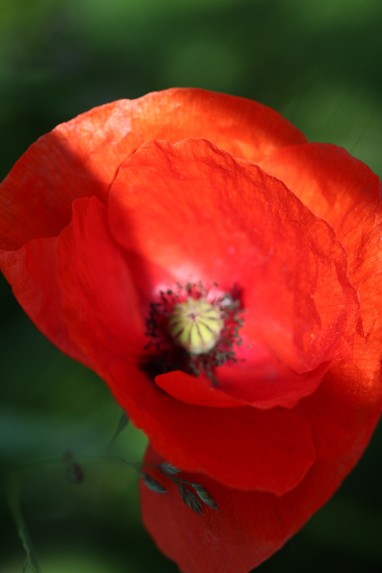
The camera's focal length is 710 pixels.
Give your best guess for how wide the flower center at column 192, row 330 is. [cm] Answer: To fit around the flower center at column 192, row 330, the fingers should spread 2.0 centimeters.
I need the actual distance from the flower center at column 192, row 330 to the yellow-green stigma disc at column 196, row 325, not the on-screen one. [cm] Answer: The Euclidean distance from the flower center at column 192, row 330 to the yellow-green stigma disc at column 196, row 325 measures 0.1 centimeters.
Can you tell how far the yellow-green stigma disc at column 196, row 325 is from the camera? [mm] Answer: The depth of the yellow-green stigma disc at column 196, row 325 is 118 millimeters.
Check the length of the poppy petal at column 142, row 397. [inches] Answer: End to end, the poppy petal at column 142, row 397 spans about 1.8 inches.
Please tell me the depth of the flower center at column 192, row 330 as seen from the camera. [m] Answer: In camera coordinates, the flower center at column 192, row 330 has a depth of 0.118 meters.
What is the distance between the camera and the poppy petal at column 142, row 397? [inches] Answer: The poppy petal at column 142, row 397 has a depth from the camera of 4.0 inches.
